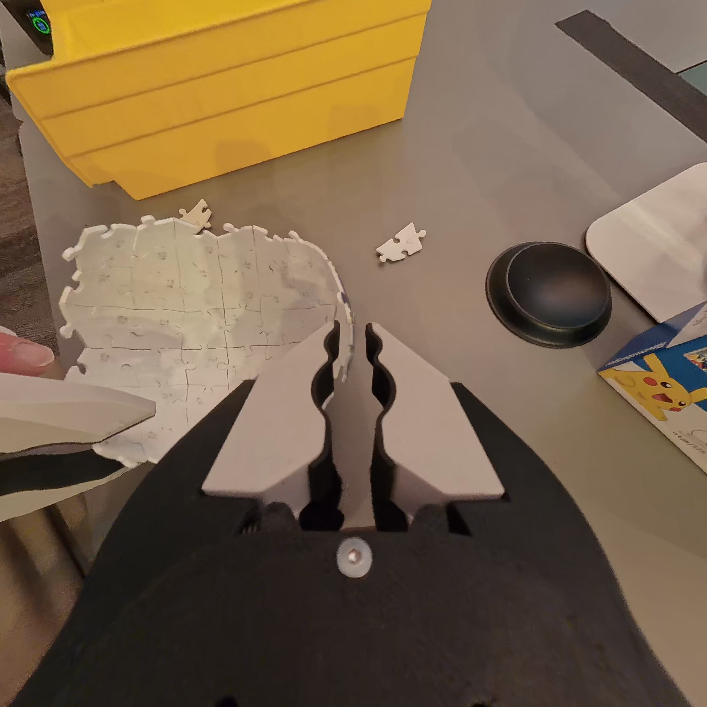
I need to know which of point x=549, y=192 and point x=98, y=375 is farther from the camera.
point x=549, y=192
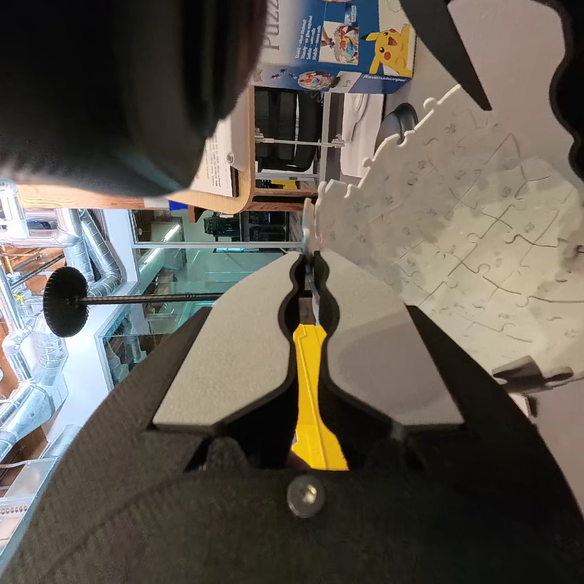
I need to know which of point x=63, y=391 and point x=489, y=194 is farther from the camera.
point x=63, y=391
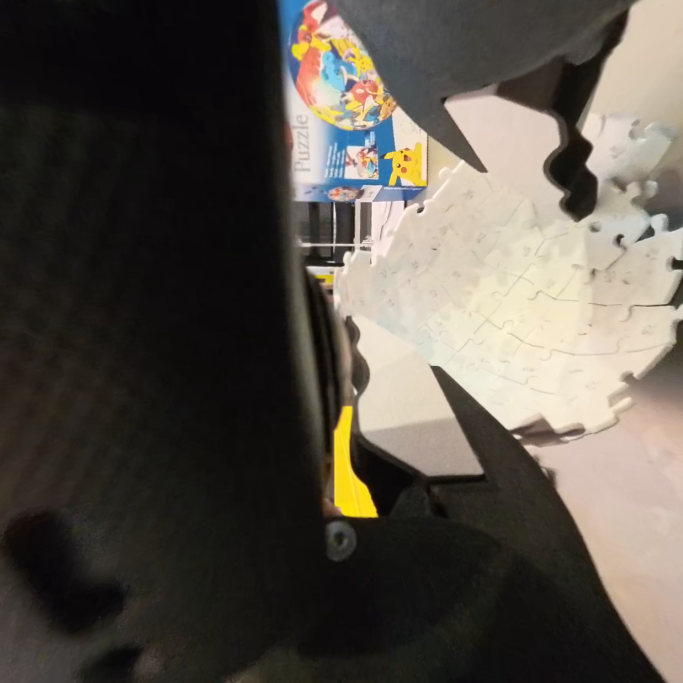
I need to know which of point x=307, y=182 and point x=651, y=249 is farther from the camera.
point x=307, y=182
